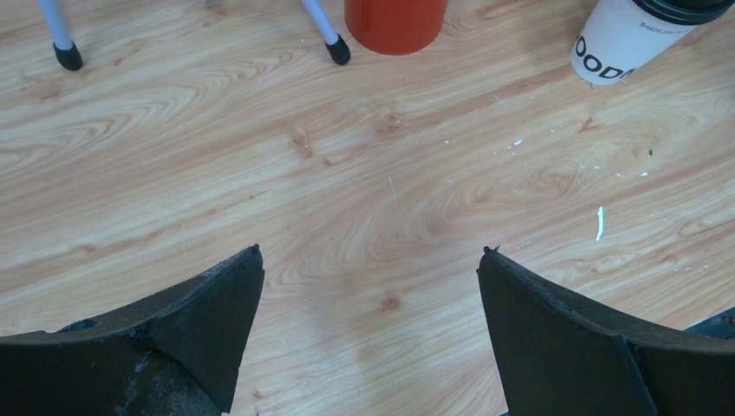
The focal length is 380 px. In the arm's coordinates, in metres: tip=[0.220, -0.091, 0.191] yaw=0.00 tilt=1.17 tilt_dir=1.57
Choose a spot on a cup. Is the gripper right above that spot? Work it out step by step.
Cup: pixel (393, 26)
Spot straight below the gripper: (370, 291)
Gap right in the image: about 0.018 m
Gap up in the image: about 0.241 m
Image right, in the arm's axes = (cos(yaw), sin(yaw)) = (cos(0.00), sin(0.00)) = (1.000, 0.000)
Image up, in the arm's axes = (-sin(yaw), cos(yaw)) = (0.000, 1.000)
Move = gap right * image right + gap up * image up = 0.018 * (1.000, 0.000) + 0.241 * (0.000, 1.000) = (0.018, 0.241) m
Goal = tip + move = (0.220, -0.091) + (0.018, 0.241) = (0.238, 0.150) m
Length of the move = sqrt(0.018^2 + 0.241^2) = 0.242 m
Lined up (within 0.02 m)? 0.242 >= 0.02, so no
